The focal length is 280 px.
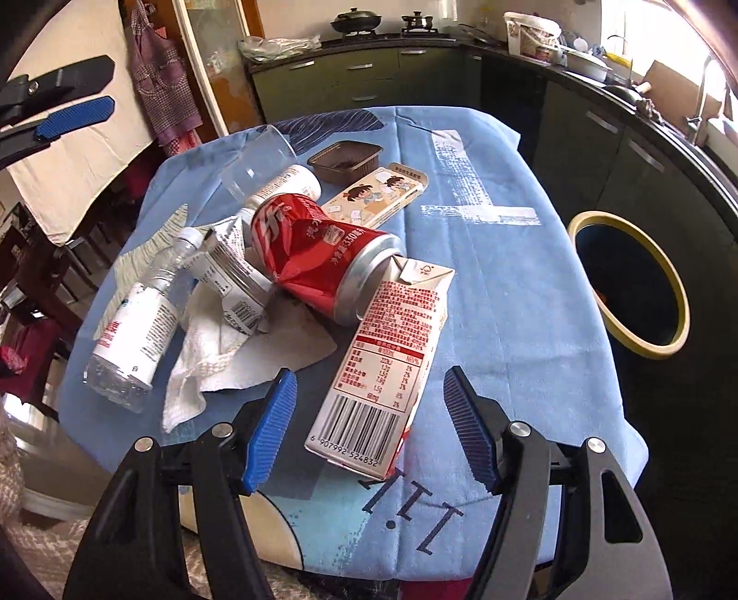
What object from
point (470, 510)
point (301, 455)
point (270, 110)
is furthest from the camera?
point (270, 110)

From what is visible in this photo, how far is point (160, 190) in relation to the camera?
0.412m

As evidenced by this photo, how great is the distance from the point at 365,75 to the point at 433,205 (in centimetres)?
157.2

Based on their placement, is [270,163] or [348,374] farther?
[270,163]

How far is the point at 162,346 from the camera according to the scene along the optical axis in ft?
0.605

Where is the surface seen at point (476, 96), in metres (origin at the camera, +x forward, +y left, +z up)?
(1.162, -0.599, 1.140)

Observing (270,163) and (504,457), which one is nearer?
(504,457)

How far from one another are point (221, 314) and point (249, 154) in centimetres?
20.3

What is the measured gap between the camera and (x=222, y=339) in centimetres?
18.0

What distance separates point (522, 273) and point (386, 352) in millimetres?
148

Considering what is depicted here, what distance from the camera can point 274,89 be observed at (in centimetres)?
126.9

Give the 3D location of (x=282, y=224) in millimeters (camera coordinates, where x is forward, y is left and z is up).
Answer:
(177, 55, 53)

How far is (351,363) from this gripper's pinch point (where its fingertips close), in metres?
0.013

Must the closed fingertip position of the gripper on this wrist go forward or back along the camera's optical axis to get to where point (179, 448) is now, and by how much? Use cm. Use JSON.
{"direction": "back", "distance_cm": 6.3}

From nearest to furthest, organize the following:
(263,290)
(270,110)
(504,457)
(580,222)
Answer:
(504,457), (263,290), (580,222), (270,110)

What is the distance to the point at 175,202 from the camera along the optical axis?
0.359m

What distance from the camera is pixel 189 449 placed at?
67mm

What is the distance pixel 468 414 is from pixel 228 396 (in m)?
0.164

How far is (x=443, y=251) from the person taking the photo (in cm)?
22.7

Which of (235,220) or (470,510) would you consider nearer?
(470,510)

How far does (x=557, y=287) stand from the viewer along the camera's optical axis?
0.194m

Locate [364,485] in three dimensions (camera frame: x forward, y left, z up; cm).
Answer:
(13.9, 0.1, -10.3)

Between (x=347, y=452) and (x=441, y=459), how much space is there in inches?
2.68

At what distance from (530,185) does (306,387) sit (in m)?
0.311

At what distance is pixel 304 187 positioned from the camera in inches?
9.92

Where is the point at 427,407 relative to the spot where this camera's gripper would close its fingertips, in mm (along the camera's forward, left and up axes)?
(32, -35, -25)

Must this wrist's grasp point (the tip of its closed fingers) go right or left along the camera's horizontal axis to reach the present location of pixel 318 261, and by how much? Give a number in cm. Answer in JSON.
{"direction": "left", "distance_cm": 2.8}
